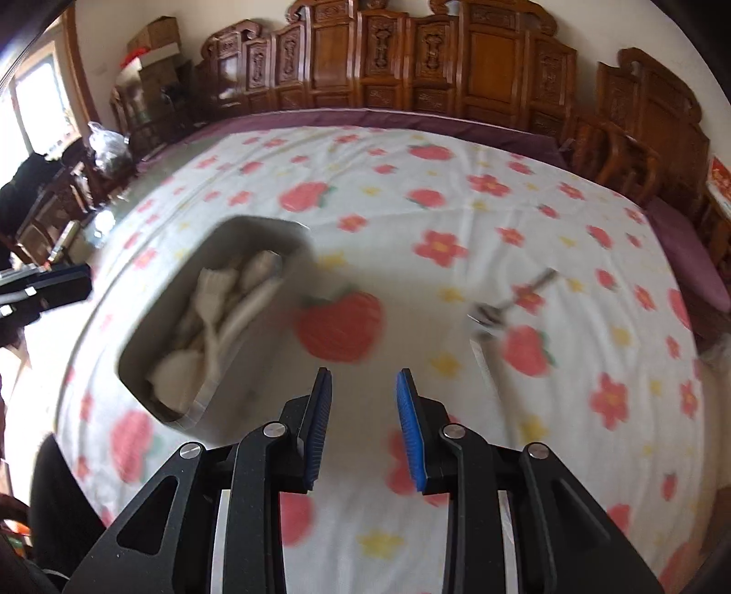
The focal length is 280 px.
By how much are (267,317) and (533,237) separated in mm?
316

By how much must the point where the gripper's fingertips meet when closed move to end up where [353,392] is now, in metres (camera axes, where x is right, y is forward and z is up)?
(-0.009, 0.081, -0.028)

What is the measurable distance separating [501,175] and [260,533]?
1.665 ft

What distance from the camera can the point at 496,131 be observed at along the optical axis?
790mm

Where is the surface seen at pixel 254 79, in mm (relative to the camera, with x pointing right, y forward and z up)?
(-592, 1060, 1240)

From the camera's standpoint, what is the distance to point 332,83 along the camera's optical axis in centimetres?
98.1

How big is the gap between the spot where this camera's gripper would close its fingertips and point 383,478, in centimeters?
9.2

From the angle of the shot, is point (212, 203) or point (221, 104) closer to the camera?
point (212, 203)

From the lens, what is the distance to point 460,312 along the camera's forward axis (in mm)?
245

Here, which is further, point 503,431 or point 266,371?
point 266,371

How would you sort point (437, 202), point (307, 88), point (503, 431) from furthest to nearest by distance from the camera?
1. point (307, 88)
2. point (437, 202)
3. point (503, 431)

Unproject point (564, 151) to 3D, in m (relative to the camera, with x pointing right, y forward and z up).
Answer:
(0.712, 0.691, 0.556)

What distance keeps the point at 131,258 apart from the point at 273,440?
0.470 m

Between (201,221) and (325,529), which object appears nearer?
(325,529)

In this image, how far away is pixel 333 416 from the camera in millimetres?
200

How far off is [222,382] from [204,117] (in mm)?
1971

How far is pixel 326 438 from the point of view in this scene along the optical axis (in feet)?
0.624

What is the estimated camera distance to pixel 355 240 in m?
0.309

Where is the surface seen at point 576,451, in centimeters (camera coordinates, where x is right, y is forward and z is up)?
(17.3, 15.8, -11.6)

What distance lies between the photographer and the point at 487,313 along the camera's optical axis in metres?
0.241

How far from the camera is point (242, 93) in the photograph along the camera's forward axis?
3.724 ft

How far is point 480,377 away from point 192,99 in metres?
2.122

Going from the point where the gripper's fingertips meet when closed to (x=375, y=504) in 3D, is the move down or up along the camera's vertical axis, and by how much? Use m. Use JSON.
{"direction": "down", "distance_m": 0.098}

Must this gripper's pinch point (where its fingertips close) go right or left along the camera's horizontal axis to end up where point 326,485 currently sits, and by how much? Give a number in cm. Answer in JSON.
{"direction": "left", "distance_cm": 2.7}

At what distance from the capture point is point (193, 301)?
25.5 centimetres

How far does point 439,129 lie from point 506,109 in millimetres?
346

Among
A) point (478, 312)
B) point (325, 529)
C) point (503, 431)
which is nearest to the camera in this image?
point (325, 529)
